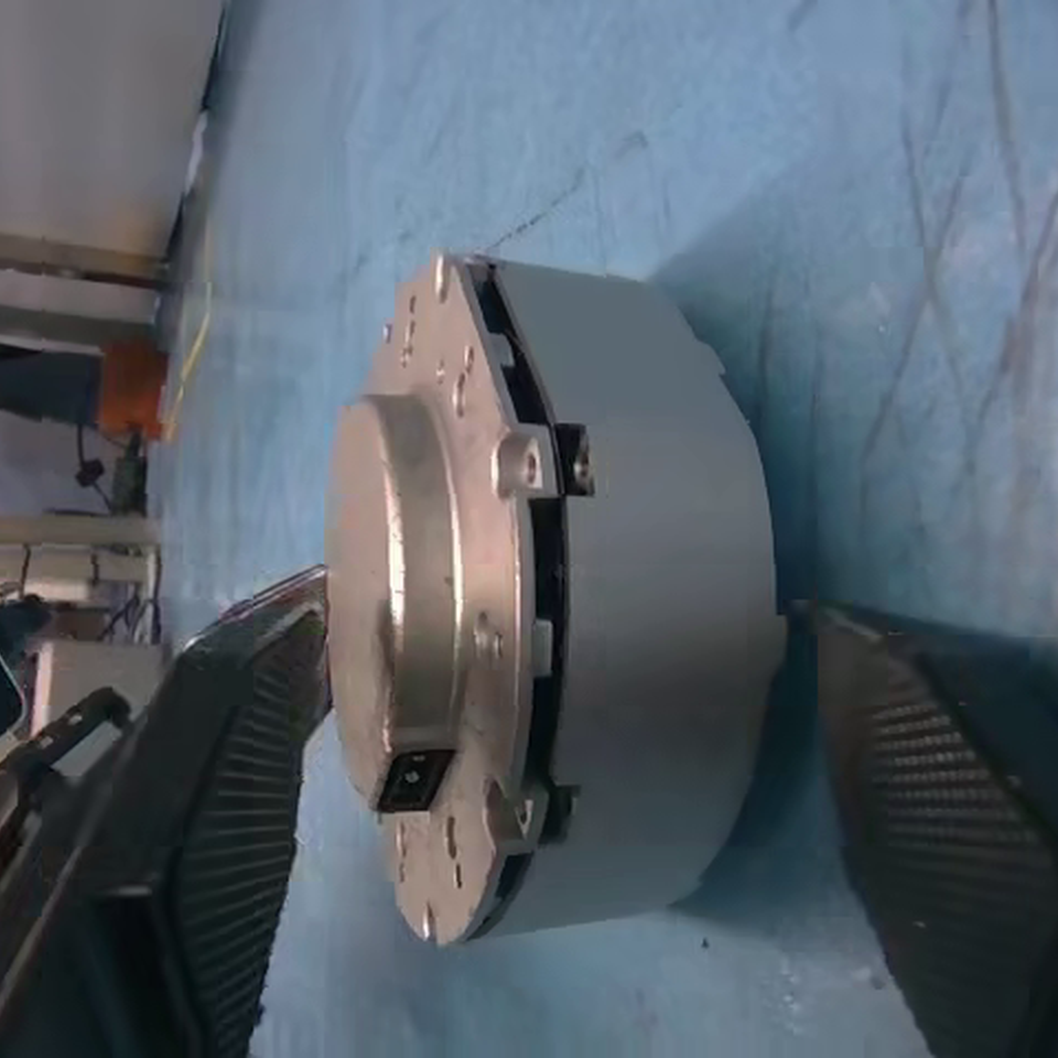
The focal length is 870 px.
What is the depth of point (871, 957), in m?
0.09
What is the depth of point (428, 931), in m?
0.11
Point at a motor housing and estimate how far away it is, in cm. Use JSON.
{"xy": [644, 640], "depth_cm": 9.0}
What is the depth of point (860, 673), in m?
0.08
